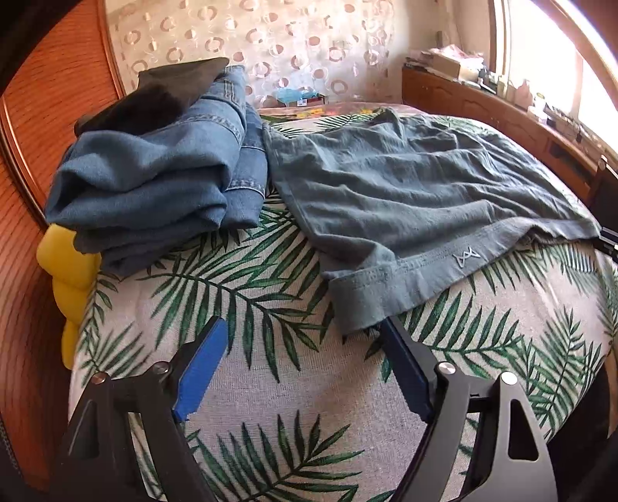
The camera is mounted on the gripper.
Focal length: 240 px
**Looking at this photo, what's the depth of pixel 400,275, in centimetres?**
~12.3 centimetres

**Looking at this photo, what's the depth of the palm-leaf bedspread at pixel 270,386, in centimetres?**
~10.4 centimetres

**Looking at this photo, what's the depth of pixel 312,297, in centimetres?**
~13.4 centimetres

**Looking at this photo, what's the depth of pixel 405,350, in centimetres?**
~8.4 centimetres

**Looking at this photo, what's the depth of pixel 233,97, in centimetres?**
~18.1 centimetres

